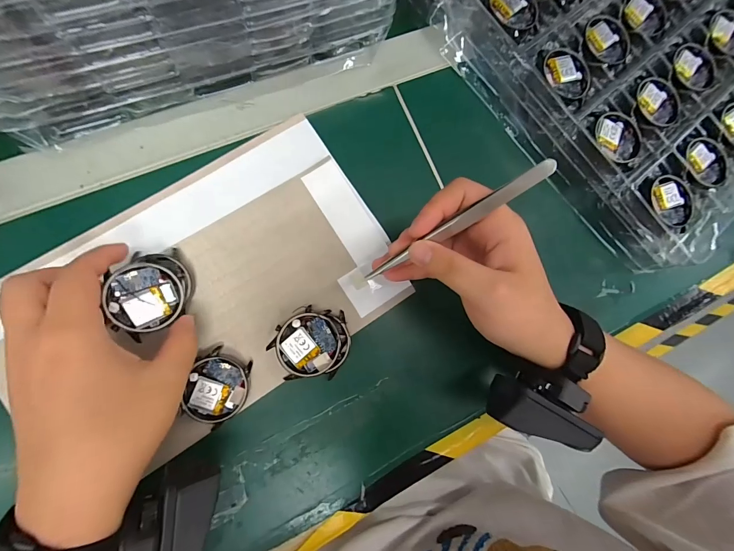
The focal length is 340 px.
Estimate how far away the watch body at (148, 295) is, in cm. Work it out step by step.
Edge pixels: (138, 252), (138, 343)
True size across the view ≈ 6.2 cm
Size in the image = 343 − 252 = 91 px
Distance = focal length × true size ÷ size in the image = 340 × 6.2 ÷ 91 = 23.2 cm
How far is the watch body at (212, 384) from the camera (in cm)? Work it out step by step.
Edge pixels: (222, 345), (196, 420)
True size across the view ≈ 5.7 cm
Size in the image = √((222 − 196)² + (420 − 345)²) = 79 px
Distance = focal length × true size ÷ size in the image = 340 × 5.7 ÷ 79 = 24.5 cm
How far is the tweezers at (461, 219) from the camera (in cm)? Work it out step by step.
Edge pixels: (367, 280), (557, 162)
True size across the view ≈ 13.5 cm
Size in the image = √((557 − 367)² + (280 − 162)²) = 224 px
Distance = focal length × true size ÷ size in the image = 340 × 13.5 ÷ 224 = 20.5 cm
